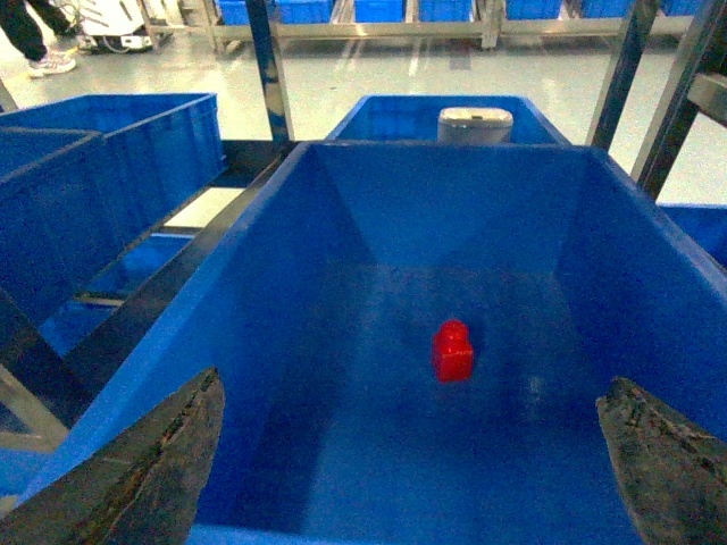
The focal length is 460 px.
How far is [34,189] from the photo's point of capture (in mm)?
509

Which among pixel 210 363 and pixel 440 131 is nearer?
pixel 210 363

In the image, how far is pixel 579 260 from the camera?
0.524 metres

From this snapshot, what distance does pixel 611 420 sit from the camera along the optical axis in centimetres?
9.6

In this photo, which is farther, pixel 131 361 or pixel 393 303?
pixel 393 303

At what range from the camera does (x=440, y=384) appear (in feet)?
1.476

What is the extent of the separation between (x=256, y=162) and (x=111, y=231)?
0.436 m

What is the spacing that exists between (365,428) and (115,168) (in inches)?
21.38

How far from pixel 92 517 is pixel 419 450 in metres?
0.357

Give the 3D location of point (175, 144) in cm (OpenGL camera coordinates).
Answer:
(-36.2, 25.4, -83.8)

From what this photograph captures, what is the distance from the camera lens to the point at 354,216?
0.597 m

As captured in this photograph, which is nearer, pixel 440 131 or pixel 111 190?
pixel 111 190

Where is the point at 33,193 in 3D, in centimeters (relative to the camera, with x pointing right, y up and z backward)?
(-37.9, 9.9, -50.8)

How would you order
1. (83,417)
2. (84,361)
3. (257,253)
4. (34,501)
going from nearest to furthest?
(34,501) → (83,417) → (257,253) → (84,361)

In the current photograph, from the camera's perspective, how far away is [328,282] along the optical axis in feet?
1.960

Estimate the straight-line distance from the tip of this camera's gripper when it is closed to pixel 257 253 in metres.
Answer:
0.297

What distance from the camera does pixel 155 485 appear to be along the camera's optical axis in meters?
0.073

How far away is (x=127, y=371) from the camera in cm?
23.5

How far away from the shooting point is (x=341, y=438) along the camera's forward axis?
399 mm

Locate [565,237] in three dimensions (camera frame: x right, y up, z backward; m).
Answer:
(0.248, 0.056, -0.579)

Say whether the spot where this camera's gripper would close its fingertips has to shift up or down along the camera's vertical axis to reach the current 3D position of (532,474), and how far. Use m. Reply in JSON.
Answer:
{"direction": "down", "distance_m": 0.133}

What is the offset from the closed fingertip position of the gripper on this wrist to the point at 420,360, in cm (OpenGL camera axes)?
(4.3, -6.0, -37.7)

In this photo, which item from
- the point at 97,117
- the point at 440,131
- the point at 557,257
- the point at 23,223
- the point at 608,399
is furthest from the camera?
the point at 97,117

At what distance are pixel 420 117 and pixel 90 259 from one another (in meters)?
0.660

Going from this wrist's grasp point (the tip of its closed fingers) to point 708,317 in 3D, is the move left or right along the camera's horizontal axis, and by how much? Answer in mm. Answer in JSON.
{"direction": "right", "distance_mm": 210}

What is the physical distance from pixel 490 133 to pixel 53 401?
0.723 m
